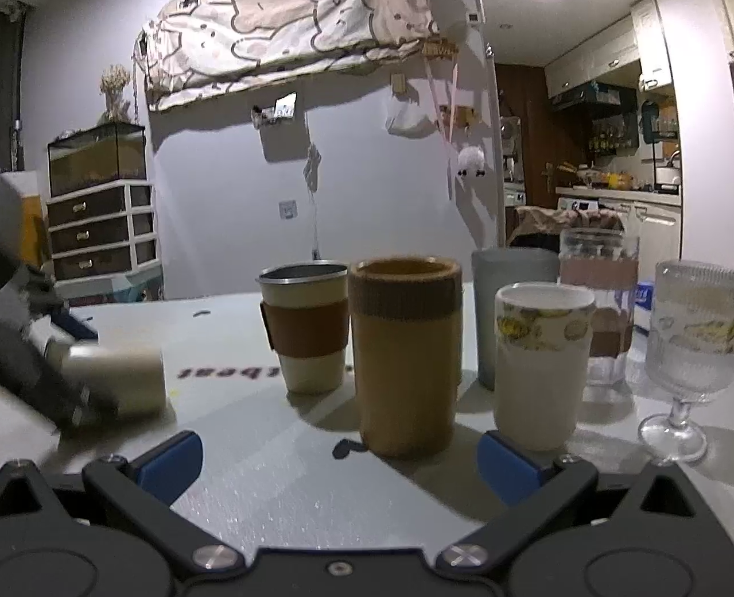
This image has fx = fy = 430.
Does the camera see pixel x=140, y=116 at a greater distance than pixel x=569, y=27? Answer yes or no.
No.
Does the camera see pixel x=404, y=185 at a greater distance than pixel x=189, y=459? Answer yes or no.
Yes.
Does the camera see pixel x=187, y=81 at a greater distance than pixel x=590, y=450? Answer yes or no.
Yes.
